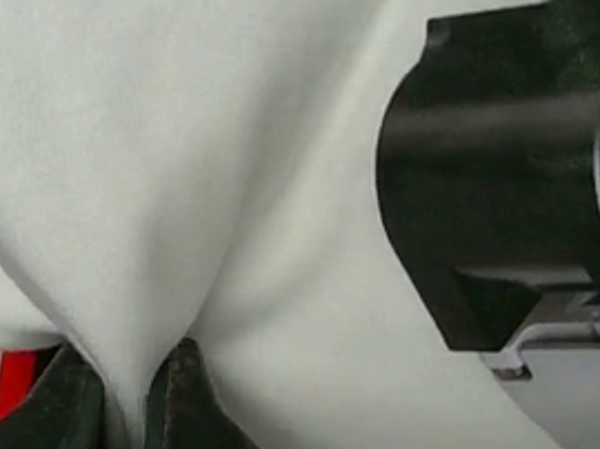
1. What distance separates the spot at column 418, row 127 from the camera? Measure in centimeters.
The depth is 14.9 centimeters.
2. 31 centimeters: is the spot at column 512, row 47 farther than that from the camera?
No.
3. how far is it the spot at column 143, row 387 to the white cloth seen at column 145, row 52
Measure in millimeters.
~52 millimeters
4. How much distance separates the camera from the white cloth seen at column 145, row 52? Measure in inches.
Looks like 5.3 inches.
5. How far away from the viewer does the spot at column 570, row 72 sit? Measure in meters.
Roughly 0.142 meters.
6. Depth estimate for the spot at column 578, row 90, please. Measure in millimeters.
Maybe 141 millimeters.
